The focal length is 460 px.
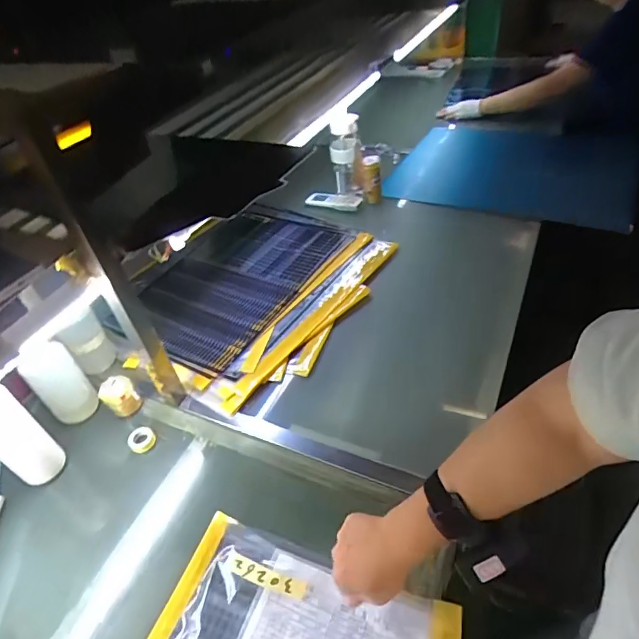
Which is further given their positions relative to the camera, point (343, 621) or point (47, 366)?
point (47, 366)

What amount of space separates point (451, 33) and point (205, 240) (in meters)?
1.63

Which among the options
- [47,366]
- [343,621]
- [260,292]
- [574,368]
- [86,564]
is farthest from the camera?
[260,292]

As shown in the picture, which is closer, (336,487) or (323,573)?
(323,573)

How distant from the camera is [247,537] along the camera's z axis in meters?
0.59

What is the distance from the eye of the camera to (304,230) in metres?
1.19

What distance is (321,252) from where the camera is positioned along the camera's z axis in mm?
1096

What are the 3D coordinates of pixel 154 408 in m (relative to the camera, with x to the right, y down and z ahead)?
(-0.287, 0.155, 0.795)

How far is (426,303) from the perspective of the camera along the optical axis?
3.682 feet

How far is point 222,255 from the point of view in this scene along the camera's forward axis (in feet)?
3.75

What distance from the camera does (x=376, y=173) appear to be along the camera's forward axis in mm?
1227

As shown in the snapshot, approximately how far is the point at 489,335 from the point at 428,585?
732 millimetres

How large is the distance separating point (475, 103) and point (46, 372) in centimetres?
165.5

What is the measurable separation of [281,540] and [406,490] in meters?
0.18

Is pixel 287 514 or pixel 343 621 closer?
pixel 343 621

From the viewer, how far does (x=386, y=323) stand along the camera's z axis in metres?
1.03

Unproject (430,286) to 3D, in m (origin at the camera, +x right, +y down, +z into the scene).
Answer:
(0.276, -0.082, 1.133)

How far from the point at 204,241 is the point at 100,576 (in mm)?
750

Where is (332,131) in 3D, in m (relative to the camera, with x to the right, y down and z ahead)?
(0.032, -0.467, 1.135)

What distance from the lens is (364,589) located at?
0.45 m

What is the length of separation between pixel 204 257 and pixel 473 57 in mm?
1947

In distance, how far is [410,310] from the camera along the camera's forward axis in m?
1.08

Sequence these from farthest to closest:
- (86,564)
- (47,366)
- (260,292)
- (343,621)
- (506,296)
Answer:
(506,296) > (260,292) > (47,366) > (86,564) > (343,621)
